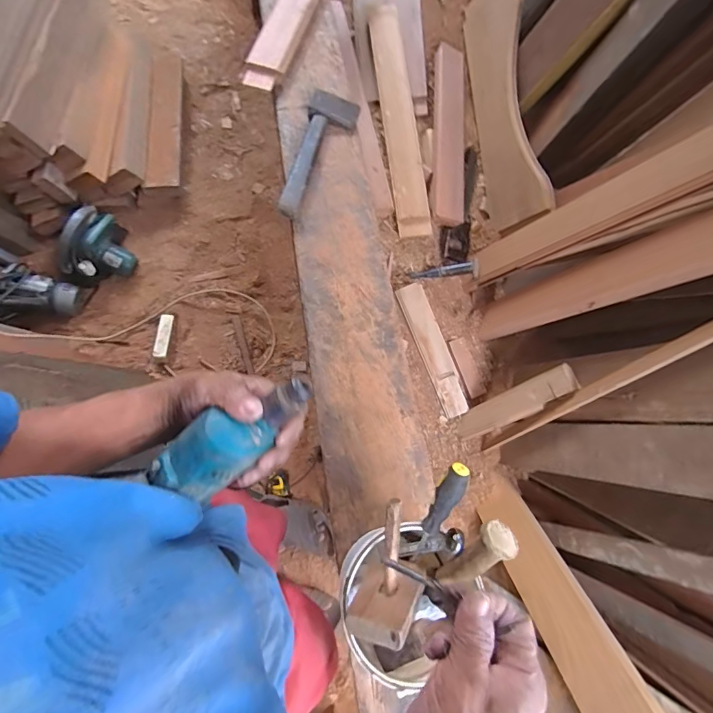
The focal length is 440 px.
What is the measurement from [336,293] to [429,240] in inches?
17.63

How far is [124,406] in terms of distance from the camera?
0.425m

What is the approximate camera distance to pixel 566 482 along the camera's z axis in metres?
1.074

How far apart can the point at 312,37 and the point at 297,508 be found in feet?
4.004

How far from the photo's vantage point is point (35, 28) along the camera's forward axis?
1299 mm

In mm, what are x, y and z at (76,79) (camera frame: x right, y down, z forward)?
(-916, -908, 1446)

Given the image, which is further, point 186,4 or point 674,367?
point 186,4

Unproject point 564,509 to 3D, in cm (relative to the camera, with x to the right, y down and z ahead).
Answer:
(50.5, 37.0, 107.0)

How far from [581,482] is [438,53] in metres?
1.261

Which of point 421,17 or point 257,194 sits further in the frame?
point 257,194

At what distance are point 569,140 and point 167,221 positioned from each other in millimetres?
1314

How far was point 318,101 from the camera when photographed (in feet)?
3.208

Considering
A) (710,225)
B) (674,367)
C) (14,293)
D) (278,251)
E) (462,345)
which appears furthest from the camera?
(278,251)

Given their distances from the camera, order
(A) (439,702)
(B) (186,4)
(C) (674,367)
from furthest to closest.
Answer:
(B) (186,4), (C) (674,367), (A) (439,702)

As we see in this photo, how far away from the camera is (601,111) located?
40.37 inches

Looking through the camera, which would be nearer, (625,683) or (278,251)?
(625,683)

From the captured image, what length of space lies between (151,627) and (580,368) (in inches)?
35.88

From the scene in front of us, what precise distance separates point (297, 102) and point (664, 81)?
777mm

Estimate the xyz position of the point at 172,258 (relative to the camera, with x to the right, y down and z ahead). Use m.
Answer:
(-0.643, -0.340, 1.539)

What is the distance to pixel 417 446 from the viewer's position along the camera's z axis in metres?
0.797

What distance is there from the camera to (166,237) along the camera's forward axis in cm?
156.3

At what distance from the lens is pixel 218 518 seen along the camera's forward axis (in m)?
0.534

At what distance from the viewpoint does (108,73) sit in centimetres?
159.2
